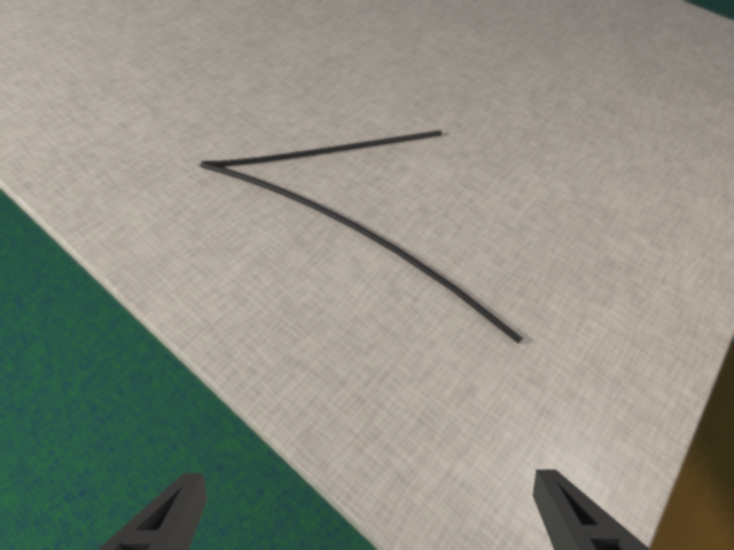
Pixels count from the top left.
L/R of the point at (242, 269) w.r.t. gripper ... left
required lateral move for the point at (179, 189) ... left
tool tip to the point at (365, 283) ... 9.6 in
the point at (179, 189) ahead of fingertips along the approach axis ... 12.0 in
